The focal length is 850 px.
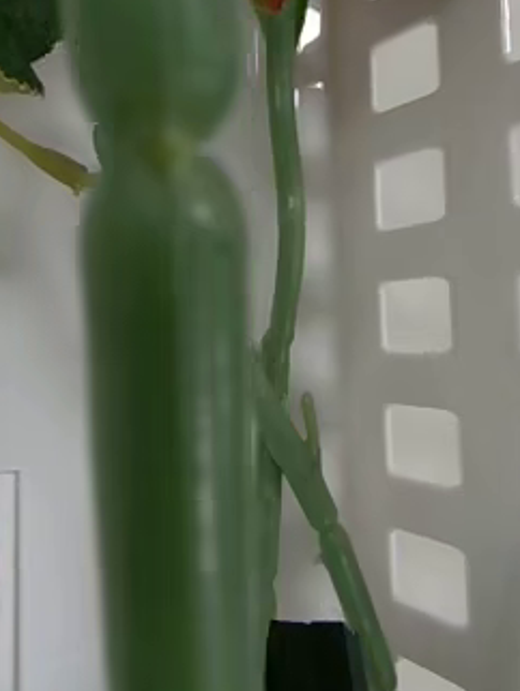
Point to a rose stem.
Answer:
[155,355]

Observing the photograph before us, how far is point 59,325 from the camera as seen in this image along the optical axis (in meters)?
0.159

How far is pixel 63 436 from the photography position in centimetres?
15.9

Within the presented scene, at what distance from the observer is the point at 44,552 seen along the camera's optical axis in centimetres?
15.6

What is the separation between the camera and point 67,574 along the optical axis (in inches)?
6.31

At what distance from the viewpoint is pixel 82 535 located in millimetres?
161

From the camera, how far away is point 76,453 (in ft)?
0.527

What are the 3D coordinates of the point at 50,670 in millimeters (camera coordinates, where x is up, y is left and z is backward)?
(-57, 37, -158)

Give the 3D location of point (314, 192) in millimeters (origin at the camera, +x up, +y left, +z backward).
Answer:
(35, -12, -188)

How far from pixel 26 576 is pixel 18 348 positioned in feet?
0.132

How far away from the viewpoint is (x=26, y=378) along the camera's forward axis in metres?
0.154

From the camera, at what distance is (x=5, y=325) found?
0.499ft
